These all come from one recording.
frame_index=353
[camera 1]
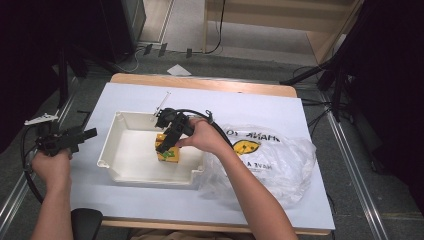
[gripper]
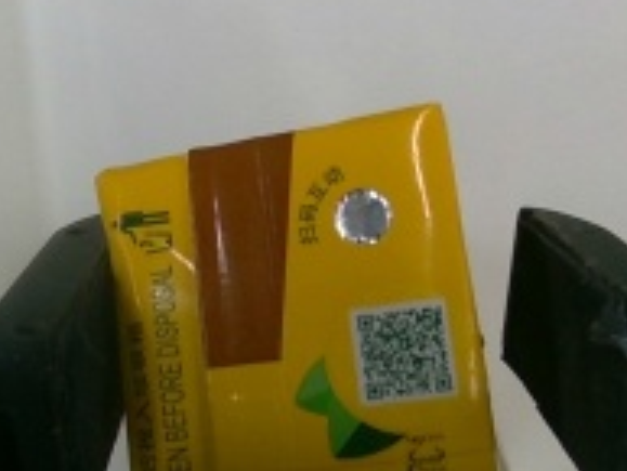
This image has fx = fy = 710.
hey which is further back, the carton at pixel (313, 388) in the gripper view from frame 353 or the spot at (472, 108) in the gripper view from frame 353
the spot at (472, 108) in the gripper view from frame 353
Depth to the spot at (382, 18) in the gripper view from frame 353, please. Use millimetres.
189 millimeters
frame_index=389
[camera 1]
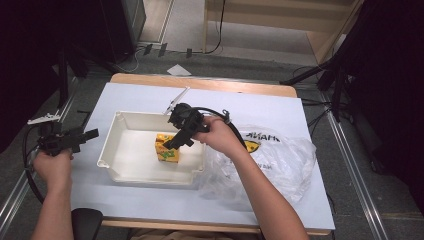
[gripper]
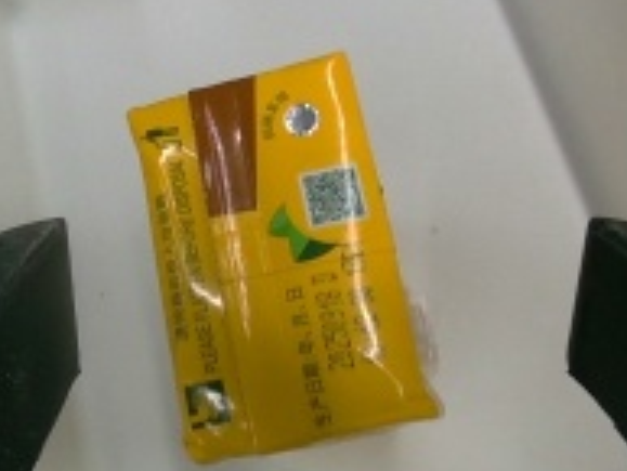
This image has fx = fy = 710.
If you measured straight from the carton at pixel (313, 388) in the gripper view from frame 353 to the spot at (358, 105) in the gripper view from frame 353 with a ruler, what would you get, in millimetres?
125 millimeters
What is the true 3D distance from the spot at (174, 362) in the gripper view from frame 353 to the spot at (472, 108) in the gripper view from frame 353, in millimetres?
130 millimeters
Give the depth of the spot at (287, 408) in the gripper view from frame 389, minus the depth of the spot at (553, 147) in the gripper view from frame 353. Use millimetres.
-69 millimeters
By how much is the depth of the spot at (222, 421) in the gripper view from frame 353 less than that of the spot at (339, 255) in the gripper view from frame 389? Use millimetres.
40 millimeters
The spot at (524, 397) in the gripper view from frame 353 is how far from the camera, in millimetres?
170 millimeters
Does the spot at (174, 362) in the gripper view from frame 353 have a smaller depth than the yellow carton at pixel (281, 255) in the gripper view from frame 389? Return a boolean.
true
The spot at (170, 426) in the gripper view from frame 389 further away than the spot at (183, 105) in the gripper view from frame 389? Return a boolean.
true
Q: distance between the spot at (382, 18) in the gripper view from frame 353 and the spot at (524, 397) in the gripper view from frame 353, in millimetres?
104 millimeters
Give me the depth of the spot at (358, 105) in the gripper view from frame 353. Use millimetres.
186 millimeters
